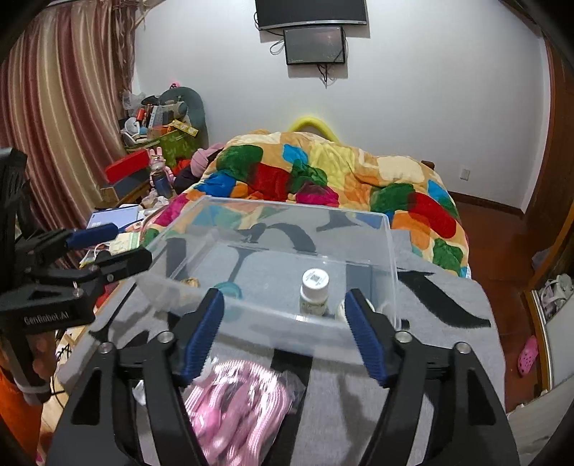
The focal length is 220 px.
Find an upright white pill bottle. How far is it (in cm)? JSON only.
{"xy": [313, 292], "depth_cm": 19.8}
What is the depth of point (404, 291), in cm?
23.6
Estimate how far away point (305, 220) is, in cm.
27.6
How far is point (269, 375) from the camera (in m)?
0.15
